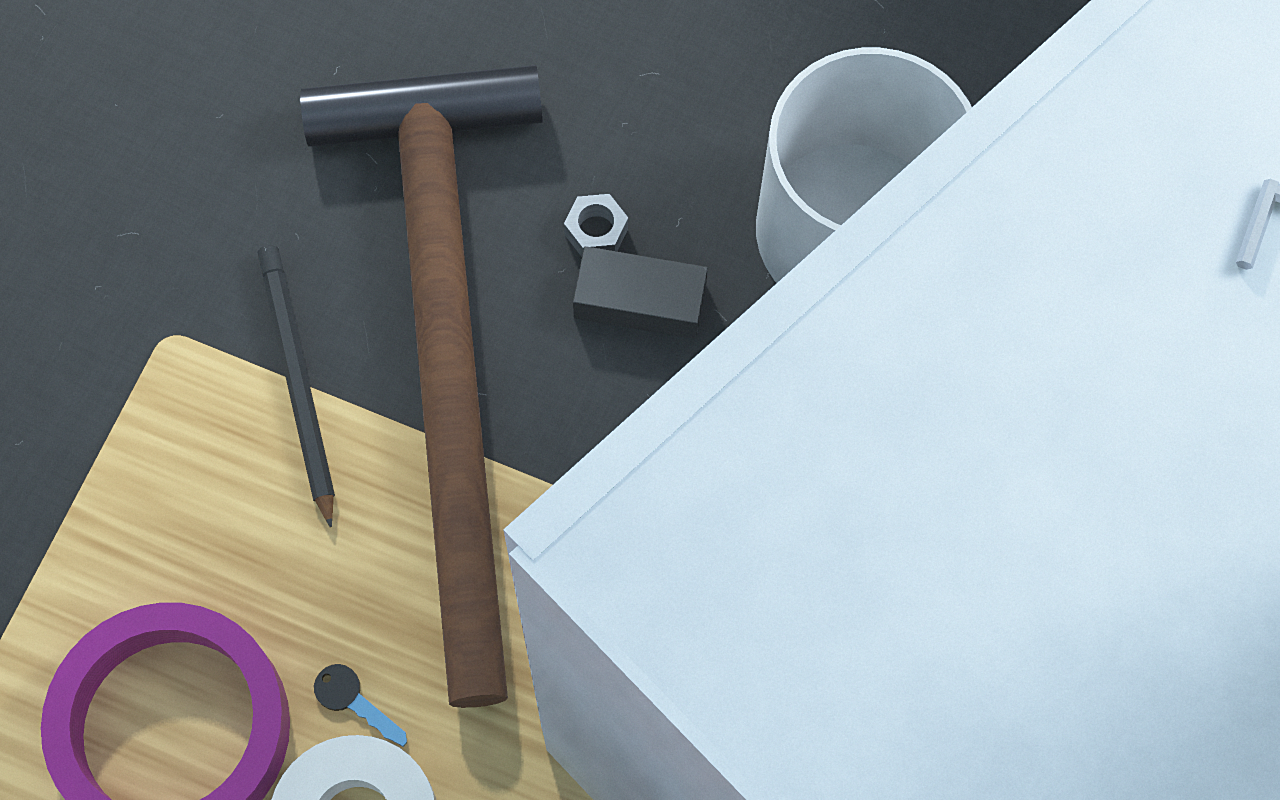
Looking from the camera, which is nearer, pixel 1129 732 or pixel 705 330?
pixel 1129 732

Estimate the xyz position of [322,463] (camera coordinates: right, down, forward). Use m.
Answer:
(-0.140, 0.028, 0.913)

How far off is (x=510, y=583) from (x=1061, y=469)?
0.367 m

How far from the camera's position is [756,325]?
60.2 cm

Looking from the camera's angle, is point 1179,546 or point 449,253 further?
point 449,253

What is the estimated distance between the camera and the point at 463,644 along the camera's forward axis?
0.870 meters

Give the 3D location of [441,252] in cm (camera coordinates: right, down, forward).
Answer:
(-8.9, -6.6, 92.9)

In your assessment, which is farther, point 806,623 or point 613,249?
point 613,249

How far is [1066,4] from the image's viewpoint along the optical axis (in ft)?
3.301

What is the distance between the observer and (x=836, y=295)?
0.605 metres

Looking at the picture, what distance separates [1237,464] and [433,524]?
40.5cm

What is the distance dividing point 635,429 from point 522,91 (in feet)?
1.308

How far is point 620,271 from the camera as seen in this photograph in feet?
3.067

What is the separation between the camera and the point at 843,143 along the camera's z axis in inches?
38.36

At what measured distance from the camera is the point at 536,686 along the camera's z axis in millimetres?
748

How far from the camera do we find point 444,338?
3.002 ft

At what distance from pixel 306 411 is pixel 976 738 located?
439 millimetres
